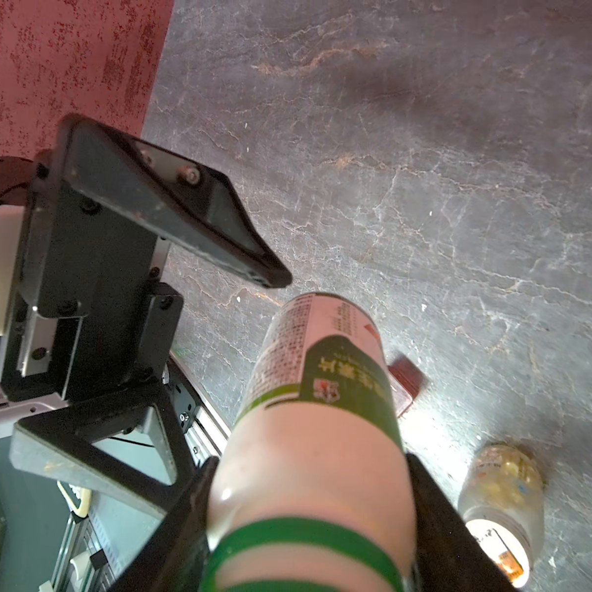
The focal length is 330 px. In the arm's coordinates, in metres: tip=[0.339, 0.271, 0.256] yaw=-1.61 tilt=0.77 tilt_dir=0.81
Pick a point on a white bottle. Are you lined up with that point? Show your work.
White bottle: at (311, 508)
Going straight down, the gripper lands at: (463, 351)
Error right in the picture ~ 0.021 m (measured in the arm's xy plane; from this camera angle, the point appears left of the landing spot)
Error up in the picture ~ 0.011 m (measured in the arm's xy plane; from this camera angle, the point appears below the landing spot)
Picture right, in the arm's axes = (cos(yaw), sin(yaw)) = (cos(-1.61), sin(-1.61)) = (-0.039, -0.999)
Picture up, in the arm's axes = (-sin(yaw), cos(yaw)) = (0.999, -0.039)
Move = error right * picture right + error up * picture up = 0.021 * (-0.039, -0.999) + 0.011 * (0.999, -0.039) = (0.010, -0.021) m
Goal = tip + move = (0.339, 0.271) + (0.010, -0.021) = (0.349, 0.250) m
Length of the move = sqrt(0.010**2 + (-0.021)**2) = 0.023 m
Lined up (within 0.02 m)? 0.023 >= 0.02, so no
